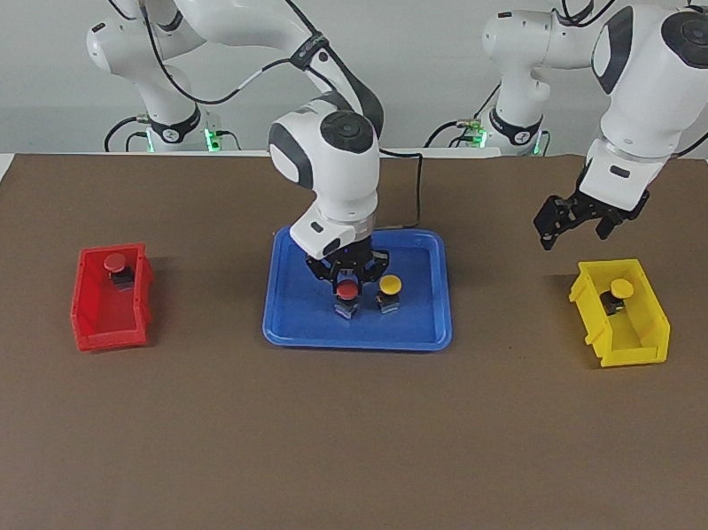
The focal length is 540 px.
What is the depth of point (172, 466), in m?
0.84
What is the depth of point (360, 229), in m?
0.78
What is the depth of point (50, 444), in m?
0.86
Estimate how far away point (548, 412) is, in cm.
90.0
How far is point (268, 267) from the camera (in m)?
1.04
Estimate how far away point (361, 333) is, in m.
0.98
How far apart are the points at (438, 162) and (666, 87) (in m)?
0.70
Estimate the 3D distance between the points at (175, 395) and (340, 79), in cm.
57.3
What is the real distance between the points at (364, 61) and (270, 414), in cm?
126.8
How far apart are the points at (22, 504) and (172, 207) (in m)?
0.59
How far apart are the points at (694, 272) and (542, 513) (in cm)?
59.6
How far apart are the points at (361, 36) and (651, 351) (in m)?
1.24
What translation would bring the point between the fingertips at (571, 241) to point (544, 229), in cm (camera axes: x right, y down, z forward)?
-6.6, -1.3, -6.8
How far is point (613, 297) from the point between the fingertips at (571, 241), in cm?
23.7
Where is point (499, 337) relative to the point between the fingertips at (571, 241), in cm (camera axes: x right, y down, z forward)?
-6.0, 16.8, 16.9
